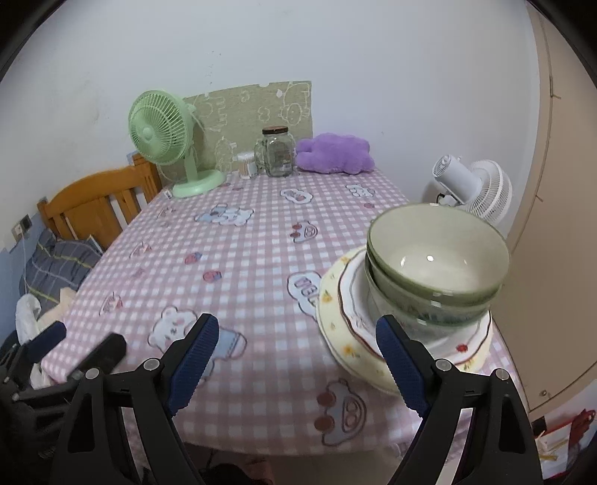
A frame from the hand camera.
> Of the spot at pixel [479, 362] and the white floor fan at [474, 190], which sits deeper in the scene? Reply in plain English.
Of the pair the spot at pixel [479, 362] and the white floor fan at [474, 190], the one farther out is the white floor fan at [474, 190].
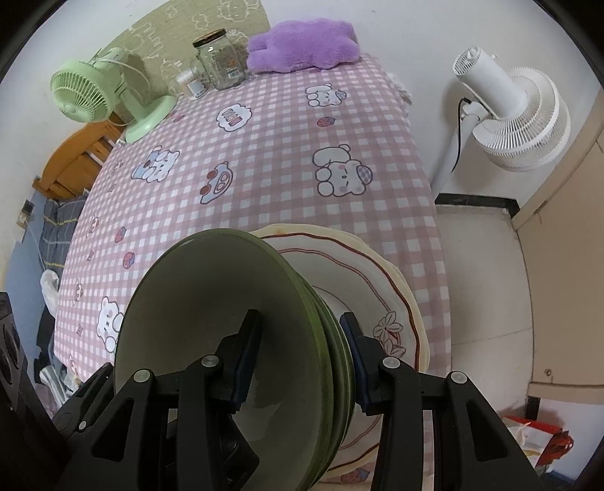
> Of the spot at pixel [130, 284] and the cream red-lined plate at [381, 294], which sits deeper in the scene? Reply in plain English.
Of the pair the spot at pixel [130, 284] and the cream red-lined plate at [381, 294], the one farther out is the spot at pixel [130, 284].
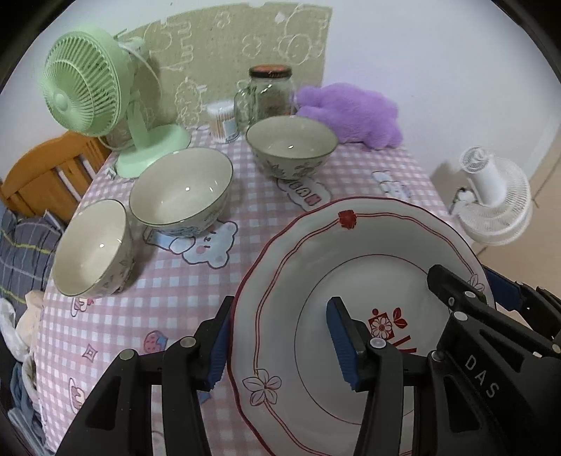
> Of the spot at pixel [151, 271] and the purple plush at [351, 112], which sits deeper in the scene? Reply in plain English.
Of the pair the spot at pixel [151, 271] and the purple plush at [351, 112], the one farther out is the purple plush at [351, 112].
